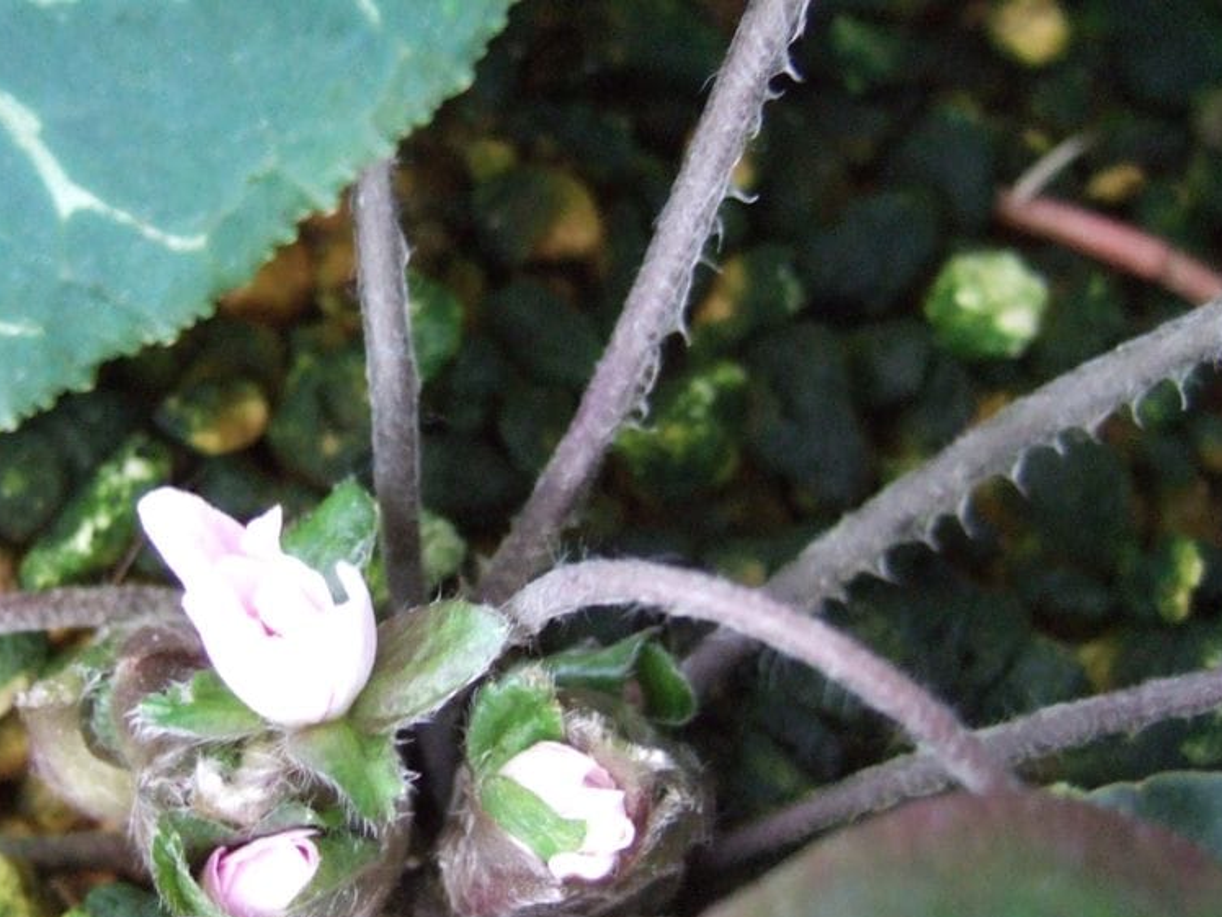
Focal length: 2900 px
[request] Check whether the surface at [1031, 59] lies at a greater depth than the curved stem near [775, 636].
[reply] Yes
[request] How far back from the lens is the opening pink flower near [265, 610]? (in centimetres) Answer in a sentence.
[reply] Looking through the camera, the opening pink flower near [265, 610] is about 11.3 cm away.
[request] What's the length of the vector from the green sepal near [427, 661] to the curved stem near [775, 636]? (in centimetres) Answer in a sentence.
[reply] The green sepal near [427, 661] and the curved stem near [775, 636] sit about 1.8 cm from each other.
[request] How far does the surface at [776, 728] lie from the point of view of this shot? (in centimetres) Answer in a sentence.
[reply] The surface at [776, 728] appears at a camera distance of 14.1 cm.
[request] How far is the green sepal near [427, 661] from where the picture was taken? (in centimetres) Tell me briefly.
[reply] The green sepal near [427, 661] sits 11.7 cm from the camera.
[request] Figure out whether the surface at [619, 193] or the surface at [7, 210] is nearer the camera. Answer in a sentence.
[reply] In the depth comparison of the surface at [7, 210] and the surface at [619, 193], the closer one is the surface at [7, 210].
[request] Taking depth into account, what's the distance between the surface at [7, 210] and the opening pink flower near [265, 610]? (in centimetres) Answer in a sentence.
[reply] The 3D distance between the surface at [7, 210] and the opening pink flower near [265, 610] comes to 2.2 cm.
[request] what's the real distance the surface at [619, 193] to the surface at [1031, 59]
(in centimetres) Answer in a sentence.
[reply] The distance of the surface at [619, 193] from the surface at [1031, 59] is about 2.4 cm.
